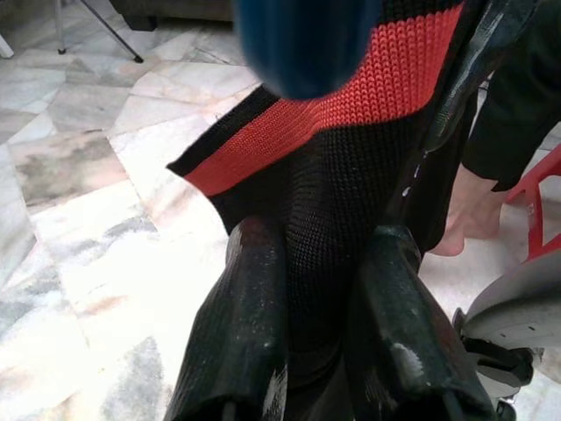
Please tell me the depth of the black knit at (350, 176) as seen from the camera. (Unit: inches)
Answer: About 2.5 inches.
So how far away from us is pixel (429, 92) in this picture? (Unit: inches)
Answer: About 2.5 inches.
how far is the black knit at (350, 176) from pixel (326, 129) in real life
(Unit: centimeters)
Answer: About 1.0 centimeters.
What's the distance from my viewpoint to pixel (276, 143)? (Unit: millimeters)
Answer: About 97 millimeters.
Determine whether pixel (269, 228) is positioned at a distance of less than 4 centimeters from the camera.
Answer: Nope.
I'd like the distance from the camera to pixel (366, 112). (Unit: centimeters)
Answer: About 6.2 centimeters.
